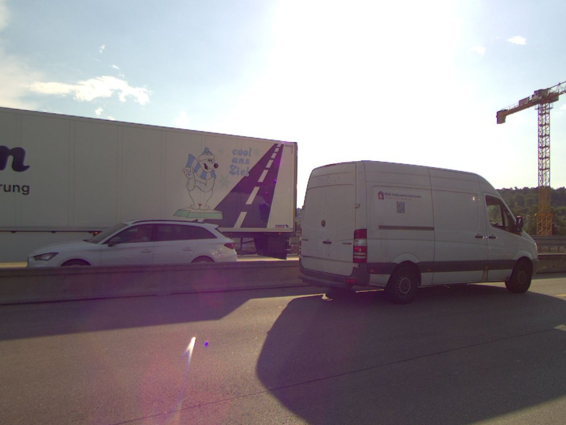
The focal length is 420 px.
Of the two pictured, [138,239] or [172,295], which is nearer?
[172,295]

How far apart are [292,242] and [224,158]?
222 inches

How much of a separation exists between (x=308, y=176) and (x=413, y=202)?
214cm

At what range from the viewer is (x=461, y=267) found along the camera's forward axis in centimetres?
887

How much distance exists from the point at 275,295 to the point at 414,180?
11.3 feet

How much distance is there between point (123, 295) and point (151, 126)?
220 inches

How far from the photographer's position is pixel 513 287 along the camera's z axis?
993 cm

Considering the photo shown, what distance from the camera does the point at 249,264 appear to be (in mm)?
9006

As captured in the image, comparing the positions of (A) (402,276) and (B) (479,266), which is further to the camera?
(B) (479,266)

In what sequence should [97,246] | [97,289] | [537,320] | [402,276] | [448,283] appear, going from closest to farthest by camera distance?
[537,320] < [97,289] < [402,276] < [97,246] < [448,283]

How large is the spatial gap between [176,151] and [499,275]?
342 inches

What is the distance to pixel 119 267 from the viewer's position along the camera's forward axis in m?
7.59

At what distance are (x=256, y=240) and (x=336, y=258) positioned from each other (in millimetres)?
3452

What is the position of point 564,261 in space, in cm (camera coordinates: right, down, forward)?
(974, 165, 1529)

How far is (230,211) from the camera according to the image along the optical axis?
1287cm

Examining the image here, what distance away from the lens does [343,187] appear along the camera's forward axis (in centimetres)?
737

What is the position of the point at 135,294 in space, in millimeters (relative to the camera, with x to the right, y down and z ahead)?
(-2756, 1465, 7594)

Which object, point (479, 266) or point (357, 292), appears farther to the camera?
point (479, 266)

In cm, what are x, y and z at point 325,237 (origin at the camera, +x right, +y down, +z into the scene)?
(73, 41, 731)

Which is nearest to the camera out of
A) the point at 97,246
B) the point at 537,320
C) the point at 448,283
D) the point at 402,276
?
the point at 537,320

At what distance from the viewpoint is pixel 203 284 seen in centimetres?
840

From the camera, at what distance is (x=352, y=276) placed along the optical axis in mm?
7371

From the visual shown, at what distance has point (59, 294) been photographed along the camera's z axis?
6960 mm
